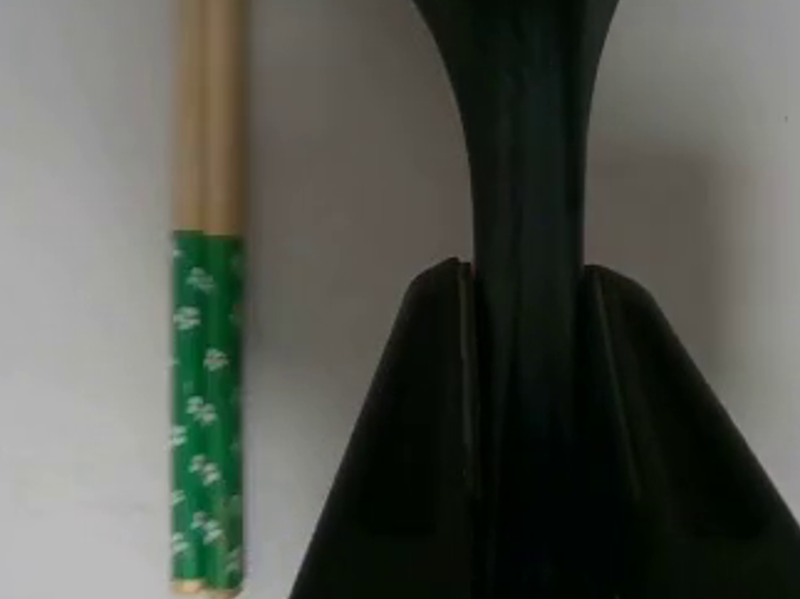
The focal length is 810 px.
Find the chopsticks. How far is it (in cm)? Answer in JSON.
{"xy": [206, 241], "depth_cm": 16.2}
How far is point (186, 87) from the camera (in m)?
0.165
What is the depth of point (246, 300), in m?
0.168
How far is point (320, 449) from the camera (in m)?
0.170
